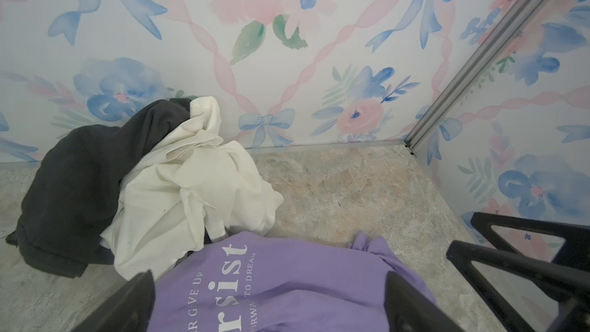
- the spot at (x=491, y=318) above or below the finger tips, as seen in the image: below
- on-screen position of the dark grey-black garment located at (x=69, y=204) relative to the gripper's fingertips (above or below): above
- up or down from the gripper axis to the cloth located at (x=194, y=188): down
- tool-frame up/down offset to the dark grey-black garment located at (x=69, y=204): down by 3.7 inches
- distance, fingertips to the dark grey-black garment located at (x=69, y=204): 11.8 inches
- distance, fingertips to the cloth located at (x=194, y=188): 9.2 inches
